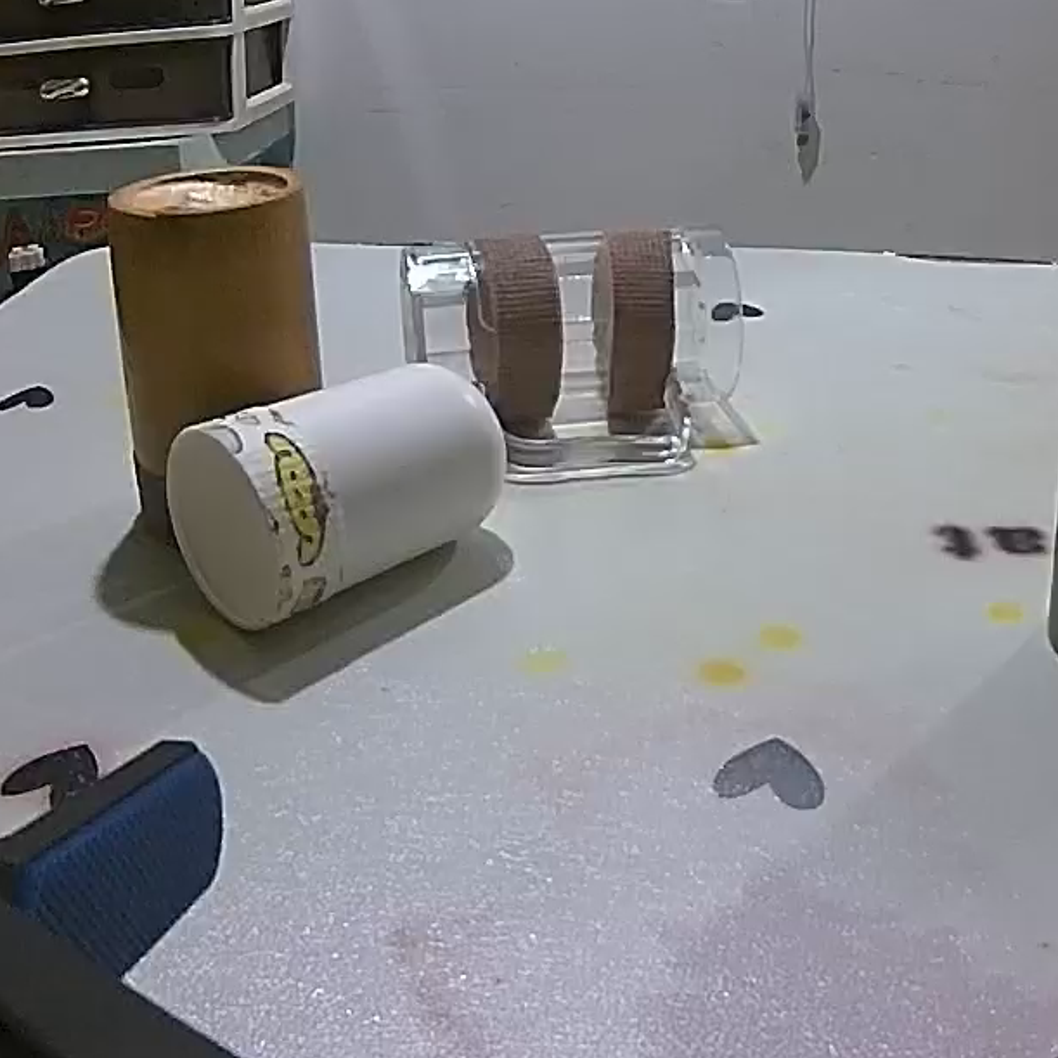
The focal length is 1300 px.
the white cup @ x=340, y=490 measured width - 6.0 cm.
the white cup @ x=340, y=490 measured length - 10.9 cm.
camera proximity the white cup @ x=340, y=490 vs the white table @ x=651, y=854 - The white table.
the brown bamboo cup @ x=213, y=343 depth estimate - 40.3 cm.
